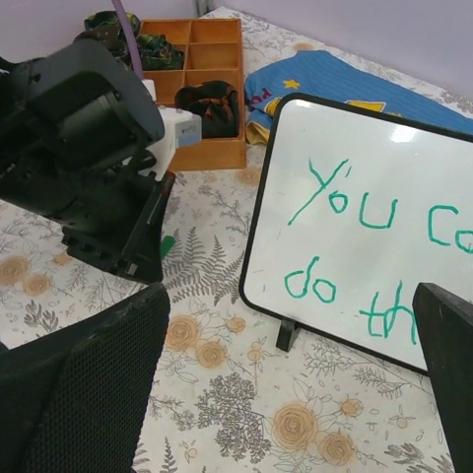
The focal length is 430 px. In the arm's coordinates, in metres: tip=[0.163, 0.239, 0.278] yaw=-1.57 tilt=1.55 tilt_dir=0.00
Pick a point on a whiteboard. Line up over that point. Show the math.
Whiteboard: at (403, 204)
Spot straight below the gripper: (293, 463)
Gap right in the image ~ 0.091 m
Gap up in the image ~ 0.167 m
Image right, in the arm's axes = (cos(yaw), sin(yaw)) = (cos(-1.57), sin(-1.57)) = (0.001, -1.000)
Image up, in the arm's axes = (-sin(yaw), cos(yaw)) = (1.000, 0.001)
Move = gap right * image right + gap up * image up = 0.091 * (0.001, -1.000) + 0.167 * (1.000, 0.001) = (0.167, -0.091) m
New position = tip + move = (0.163, 0.239) + (0.167, -0.091) = (0.330, 0.148) m
Distance to move = sqrt(0.167**2 + (-0.091)**2) = 0.190 m
Lined up to begin with (within 0.02 m)? 0.190 >= 0.02, so no
